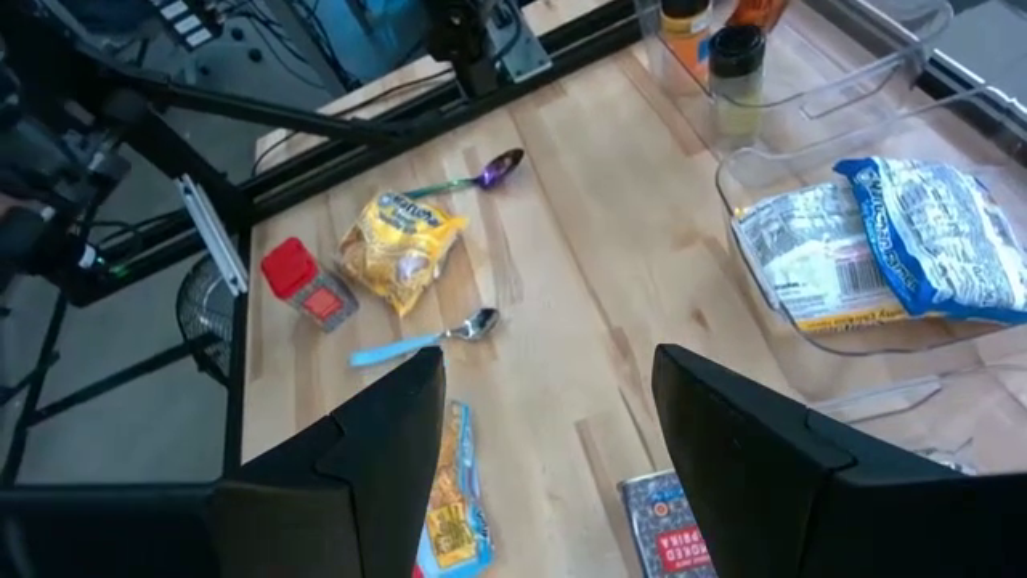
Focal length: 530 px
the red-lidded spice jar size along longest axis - 9.7 centimeters
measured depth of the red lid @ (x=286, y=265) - 50.2 centimeters
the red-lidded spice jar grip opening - 4.4 centimeters
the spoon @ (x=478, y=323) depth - 48.3 centimeters
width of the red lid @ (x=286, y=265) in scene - 4.6 centimeters
